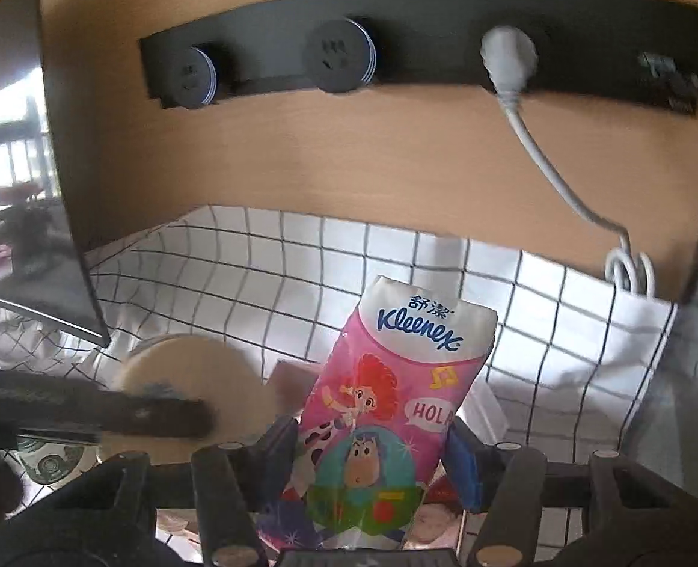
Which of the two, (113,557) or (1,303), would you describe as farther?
(1,303)

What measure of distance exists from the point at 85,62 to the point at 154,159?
175 millimetres

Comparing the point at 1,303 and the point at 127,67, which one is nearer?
the point at 127,67

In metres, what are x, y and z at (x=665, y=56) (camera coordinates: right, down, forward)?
(0.213, -0.161, 0.221)

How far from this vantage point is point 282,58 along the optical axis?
1.117 feet

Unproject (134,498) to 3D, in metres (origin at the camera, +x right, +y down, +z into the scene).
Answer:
(-0.038, 0.036, 0.065)

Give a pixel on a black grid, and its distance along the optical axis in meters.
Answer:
(302,275), 0.434 meters

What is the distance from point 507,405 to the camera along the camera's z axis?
377 millimetres

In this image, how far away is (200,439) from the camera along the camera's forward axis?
19.1cm

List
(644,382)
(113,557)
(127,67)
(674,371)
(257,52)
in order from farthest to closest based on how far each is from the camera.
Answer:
(127,67), (257,52), (644,382), (674,371), (113,557)

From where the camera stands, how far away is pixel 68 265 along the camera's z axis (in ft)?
1.283

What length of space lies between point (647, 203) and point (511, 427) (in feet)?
0.753

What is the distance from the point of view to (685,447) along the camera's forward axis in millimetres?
210

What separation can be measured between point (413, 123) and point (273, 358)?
0.254 m

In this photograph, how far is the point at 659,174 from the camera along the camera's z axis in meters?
0.278

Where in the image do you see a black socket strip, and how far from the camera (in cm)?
(422, 65), 29.8 cm

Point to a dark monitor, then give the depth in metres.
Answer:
(32, 185), 0.372 metres

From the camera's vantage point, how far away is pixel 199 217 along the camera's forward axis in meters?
0.473

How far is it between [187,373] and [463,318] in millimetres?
131

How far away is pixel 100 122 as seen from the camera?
0.471 m

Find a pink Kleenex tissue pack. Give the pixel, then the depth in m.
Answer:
(398,395), 0.117 m

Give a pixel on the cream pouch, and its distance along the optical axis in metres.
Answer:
(194, 383), 0.193 metres
